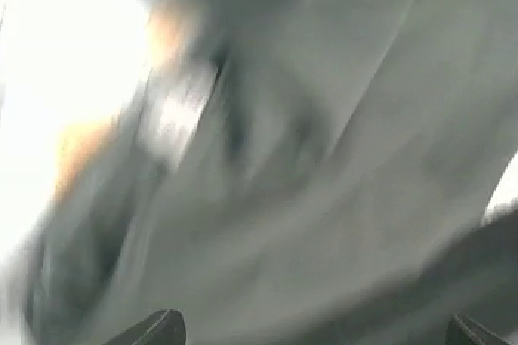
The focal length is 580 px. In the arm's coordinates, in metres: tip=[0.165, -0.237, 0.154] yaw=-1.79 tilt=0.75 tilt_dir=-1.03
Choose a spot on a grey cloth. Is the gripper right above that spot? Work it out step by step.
Grey cloth: at (401, 34)
Spot straight below the gripper: (139, 198)
Error right in the picture ≈ 0.143 m
Error up in the picture ≈ 0.066 m
Picture right, in the arm's axes = (cos(yaw), sin(yaw)) = (cos(-1.79), sin(-1.79)) = (-0.217, -0.976)
Picture up, in the arm's axes = (-sin(yaw), cos(yaw)) = (0.976, -0.217)
Move = error right × picture right + error up × picture up = 0.143 × (-0.217, -0.976) + 0.066 × (0.976, -0.217) = (0.033, -0.154) m
Goal = tip + move = (0.165, -0.237) + (0.033, -0.154) = (0.198, -0.391) m
Length of the move = √(0.033² + (-0.154)²) = 0.157 m
Lined up (within 0.02 m)? 0.157 ≥ 0.02, so no
